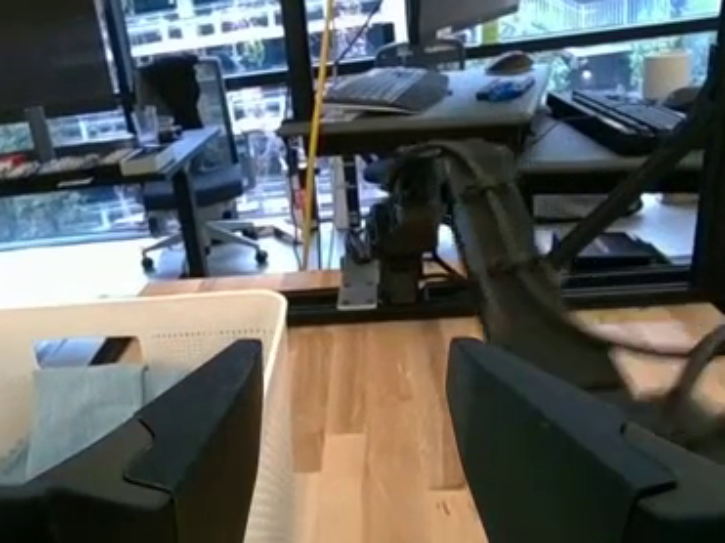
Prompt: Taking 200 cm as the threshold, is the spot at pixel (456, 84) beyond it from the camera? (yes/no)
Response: No

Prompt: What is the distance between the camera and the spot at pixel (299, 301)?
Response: 85.9 cm

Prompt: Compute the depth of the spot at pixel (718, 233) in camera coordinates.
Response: 77.1 cm

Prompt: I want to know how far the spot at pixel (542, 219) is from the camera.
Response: 110.2 cm

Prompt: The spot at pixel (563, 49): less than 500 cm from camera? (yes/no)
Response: Yes

